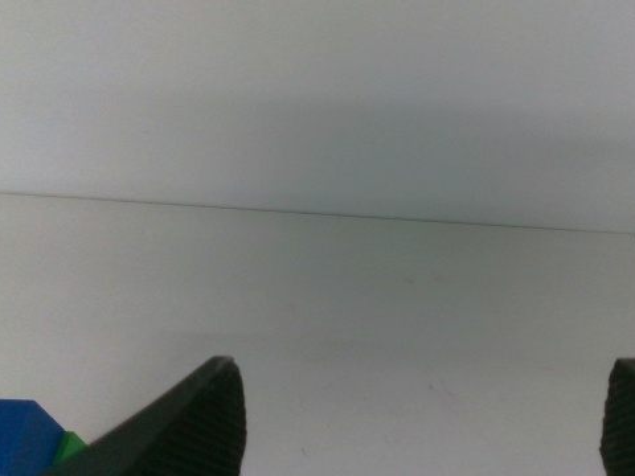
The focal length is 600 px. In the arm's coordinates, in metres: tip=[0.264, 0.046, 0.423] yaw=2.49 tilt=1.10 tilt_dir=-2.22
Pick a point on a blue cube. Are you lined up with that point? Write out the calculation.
Blue cube: pixel (12, 436)
Spot straight below the gripper: below the image
Gap right in the image ≈ -0.257 m
Gap up in the image ≈ 0.111 m
Image right, in the arm's axes = (cos(yaw), sin(yaw)) = (cos(2.49), sin(2.49)) = (-0.795, 0.606)
Image up, in the arm's axes = (-sin(yaw), cos(yaw)) = (-0.606, -0.795)
Move = gap right × image right + gap up × image up = -0.257 × (-0.795, 0.606) + 0.111 × (-0.606, -0.795) = (0.137, -0.244) m
Goal = tip + move = (0.264, 0.046) + (0.137, -0.244) = (0.401, -0.198) m
Distance to move = √(0.137² + (-0.244)²) = 0.280 m
Lined up (within 0.02 m)? 0.280 ≥ 0.02, so no
